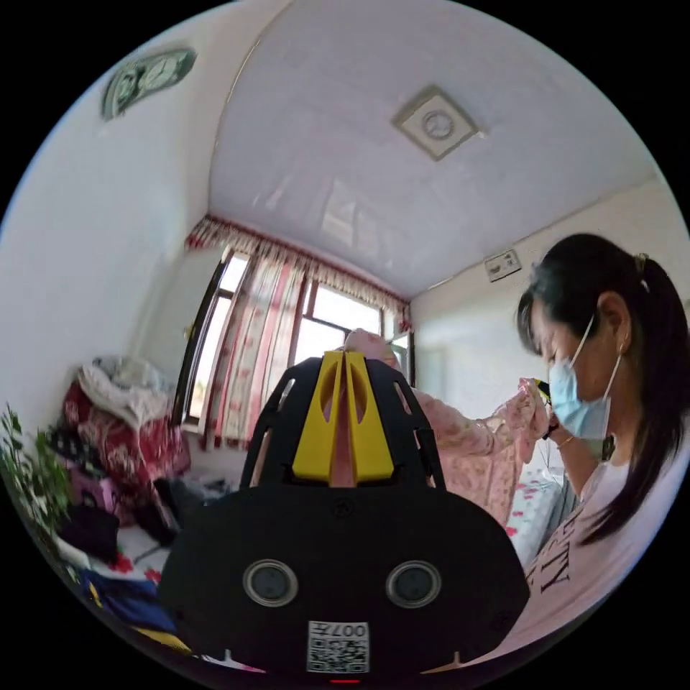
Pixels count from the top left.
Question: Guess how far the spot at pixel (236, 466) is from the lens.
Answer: 1.45 m

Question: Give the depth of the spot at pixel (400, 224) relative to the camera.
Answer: 1.80 m

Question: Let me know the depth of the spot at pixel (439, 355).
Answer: 2.40 m

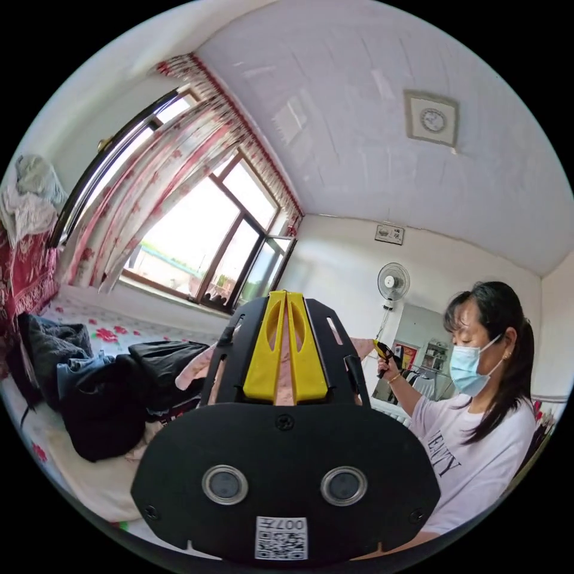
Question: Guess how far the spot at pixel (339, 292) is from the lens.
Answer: 2.24 m

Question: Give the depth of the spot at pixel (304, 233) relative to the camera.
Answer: 2.68 m

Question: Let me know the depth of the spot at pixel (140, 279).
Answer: 1.23 m

